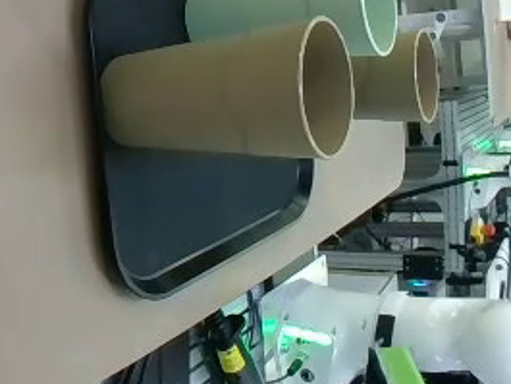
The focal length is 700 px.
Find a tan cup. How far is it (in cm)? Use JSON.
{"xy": [267, 91], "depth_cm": 39.2}
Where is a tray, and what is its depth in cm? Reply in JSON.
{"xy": [182, 211], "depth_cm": 56.3}
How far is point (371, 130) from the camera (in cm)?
95.0
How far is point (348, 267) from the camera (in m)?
2.457
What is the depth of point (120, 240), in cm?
49.5
